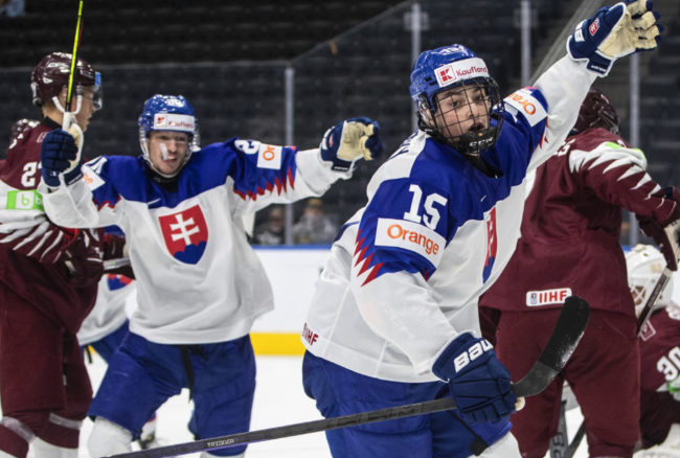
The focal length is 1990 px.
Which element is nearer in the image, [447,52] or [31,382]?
[447,52]

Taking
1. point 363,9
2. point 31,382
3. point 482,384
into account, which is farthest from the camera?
point 363,9

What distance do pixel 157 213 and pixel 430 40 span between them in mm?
7413

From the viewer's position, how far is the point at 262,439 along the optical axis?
12.8ft

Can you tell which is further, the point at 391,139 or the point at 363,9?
the point at 363,9

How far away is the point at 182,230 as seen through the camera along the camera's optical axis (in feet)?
17.3

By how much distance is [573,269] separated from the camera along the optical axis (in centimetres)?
513

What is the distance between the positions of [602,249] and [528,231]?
24 centimetres

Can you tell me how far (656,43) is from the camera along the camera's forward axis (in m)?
4.17

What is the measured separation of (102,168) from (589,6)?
6.13 meters

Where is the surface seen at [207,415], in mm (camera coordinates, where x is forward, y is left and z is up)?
(5331, 354, -499)

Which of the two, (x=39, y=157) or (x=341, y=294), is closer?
(x=341, y=294)

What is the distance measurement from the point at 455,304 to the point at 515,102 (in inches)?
24.3

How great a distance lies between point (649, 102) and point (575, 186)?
6611mm

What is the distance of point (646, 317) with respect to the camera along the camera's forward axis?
552 cm

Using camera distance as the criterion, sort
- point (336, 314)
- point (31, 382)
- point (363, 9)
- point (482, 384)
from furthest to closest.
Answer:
point (363, 9), point (31, 382), point (336, 314), point (482, 384)

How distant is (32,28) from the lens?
19161 mm

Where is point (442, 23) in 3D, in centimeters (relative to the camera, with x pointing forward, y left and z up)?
(1250, -64, 129)

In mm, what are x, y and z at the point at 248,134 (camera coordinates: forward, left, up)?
(12731, 585, 605)

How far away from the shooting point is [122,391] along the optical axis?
5106 millimetres

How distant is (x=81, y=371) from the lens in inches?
230

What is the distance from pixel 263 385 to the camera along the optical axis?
391 inches

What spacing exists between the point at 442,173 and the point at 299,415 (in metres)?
5.17
